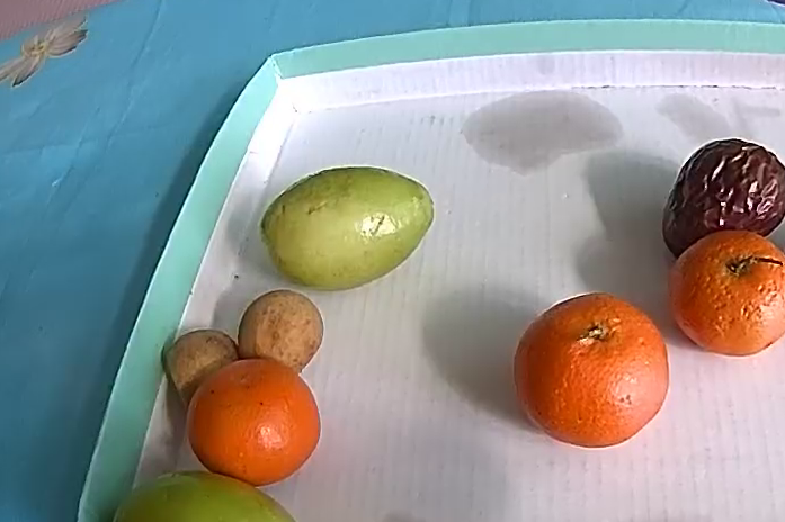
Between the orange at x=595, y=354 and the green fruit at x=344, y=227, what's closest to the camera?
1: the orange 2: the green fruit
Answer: 1
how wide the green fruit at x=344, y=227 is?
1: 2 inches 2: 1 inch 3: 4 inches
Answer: 1
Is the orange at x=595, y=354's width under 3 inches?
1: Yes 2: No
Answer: 1
